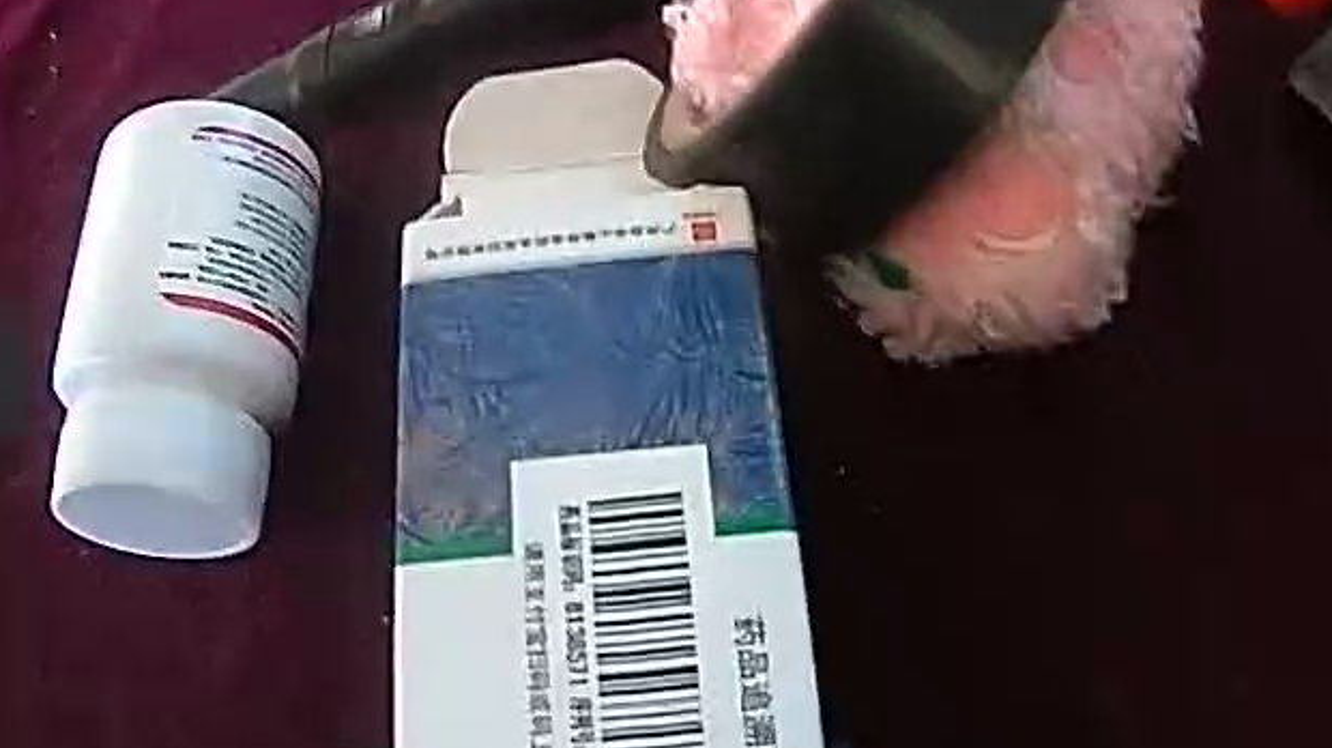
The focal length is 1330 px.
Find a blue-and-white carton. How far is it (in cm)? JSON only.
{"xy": [598, 654], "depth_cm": 10.5}
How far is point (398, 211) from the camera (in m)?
0.198
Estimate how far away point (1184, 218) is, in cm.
13.1
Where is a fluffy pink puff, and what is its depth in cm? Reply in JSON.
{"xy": [1038, 160], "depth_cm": 11.8}
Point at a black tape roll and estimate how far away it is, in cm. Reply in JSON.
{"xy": [909, 9], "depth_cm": 11.2}
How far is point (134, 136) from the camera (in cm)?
18.4
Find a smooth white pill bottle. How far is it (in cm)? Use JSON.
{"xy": [194, 332], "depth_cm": 17.3}
